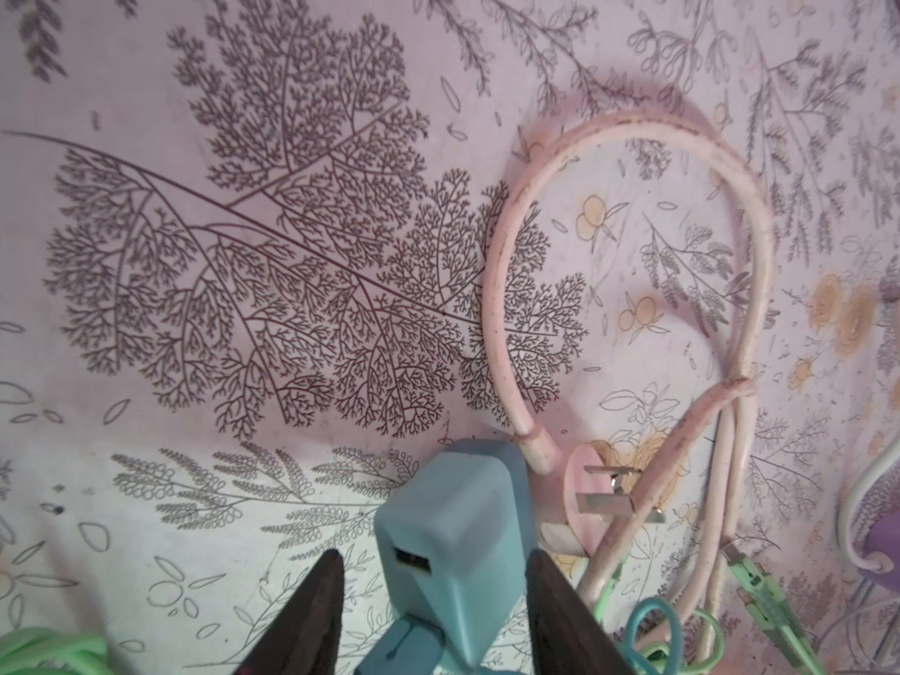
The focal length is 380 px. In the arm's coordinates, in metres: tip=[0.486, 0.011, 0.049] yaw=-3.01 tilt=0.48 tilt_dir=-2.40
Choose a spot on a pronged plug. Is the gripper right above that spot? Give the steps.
Pronged plug: at (585, 491)
Spot straight below the gripper: (390, 490)
Offset right in the image ~ 0.080 m
Offset up in the image ~ -0.014 m
Image right, in the arm's axes = (cos(yaw), sin(yaw)) = (cos(-3.01), sin(-3.01)) = (-0.991, -0.131)
Image up, in the arm's axes = (-sin(yaw), cos(yaw)) = (0.131, -0.991)
Move = offset right * image right + offset up * image up = 0.080 * (-0.991, -0.131) + (-0.014) * (0.131, -0.991) = (-0.081, 0.003) m
New position = tip + move = (0.486, 0.011) + (-0.081, 0.003) = (0.405, 0.014) m
Distance to move = sqrt((-0.081)**2 + 0.003**2) = 0.081 m
Lined up (within 0.02 m)? 0.081 >= 0.02, so no
